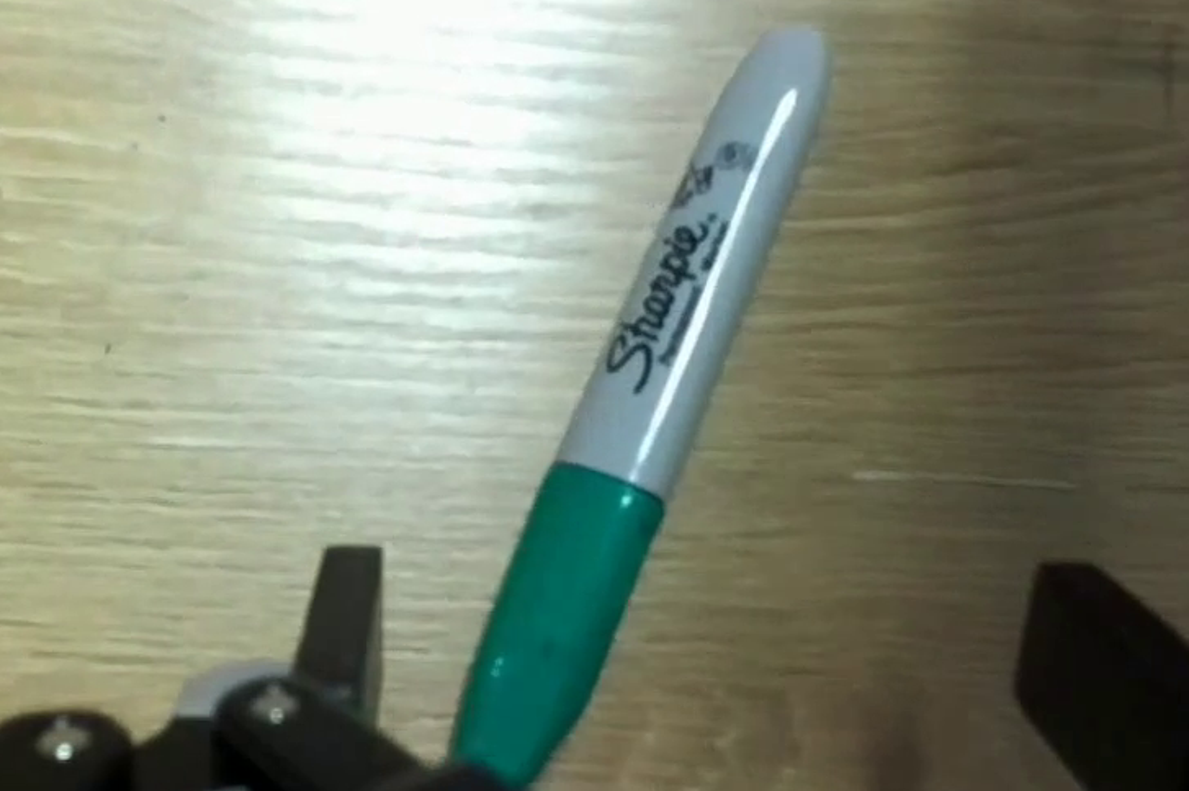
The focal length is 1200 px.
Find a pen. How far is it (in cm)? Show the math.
Location: (594, 520)
Endpoints: (591, 379), (699, 422)
Apparent size = √((699 − 591)² + (422 − 379)²) = 116 px
Actual size ≈ 1.9 cm
Depth = focal length × actual size ÷ apparent size = 1200 × 1.9 ÷ 116 = 19.7 cm
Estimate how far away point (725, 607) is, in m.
0.208
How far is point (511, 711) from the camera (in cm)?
18.7
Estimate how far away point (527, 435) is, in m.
0.208
